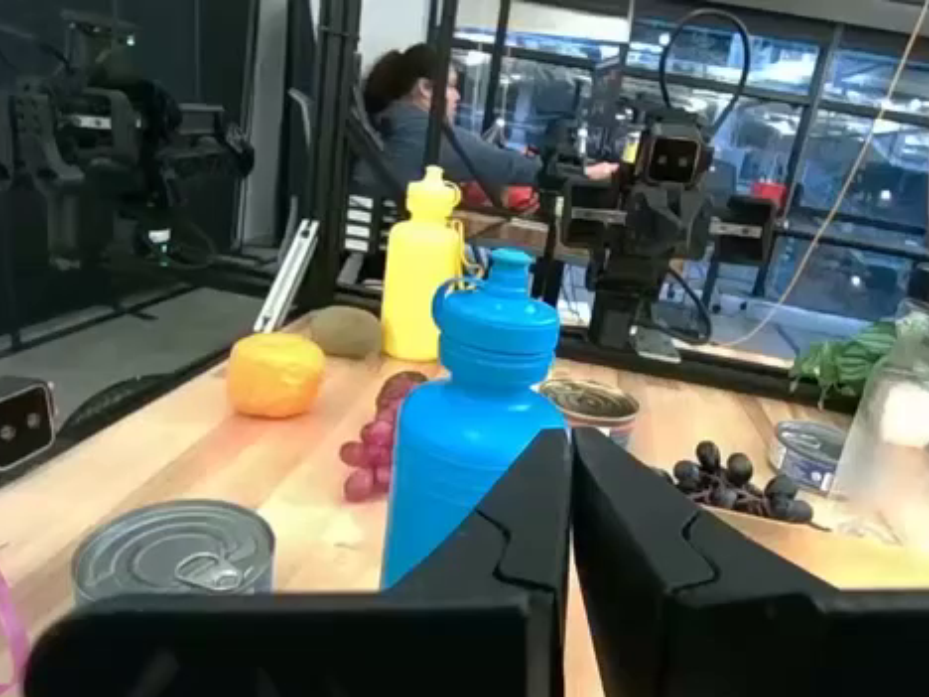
Input: Sharing only one half of the picture, left or right, which half would mostly show the orange-yellow fruit at x=274, y=358? Return JSON.
Output: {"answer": "left"}
Input: Starting at the camera, which would the arm touch after the longer straight move, the orange-yellow fruit at x=274, y=358 or the blue bottle at x=473, y=416? Return JSON.
Output: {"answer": "the orange-yellow fruit"}
Input: Turned a quarter turn counterclockwise, would the orange-yellow fruit at x=274, y=358 sit above the blue bottle at x=473, y=416 in the picture? Return JSON.
Output: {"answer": "no"}
Input: Would shoving the can at x=181, y=547 rightward bring it closer to the middle of the picture? Return JSON.
Output: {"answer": "yes"}
Input: Suppose the blue bottle at x=473, y=416 and the orange-yellow fruit at x=274, y=358 were aligned directly in front of the lens, one behind the other. Which would be hidden, the blue bottle at x=473, y=416 or the orange-yellow fruit at x=274, y=358? Return JSON.
Output: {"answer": "the orange-yellow fruit"}
Input: If your gaze crosses the photo side to side and lands on the can at x=181, y=547 later than the blue bottle at x=473, y=416, which edge is it heading toward, right or left? Return JSON.
Output: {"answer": "left"}
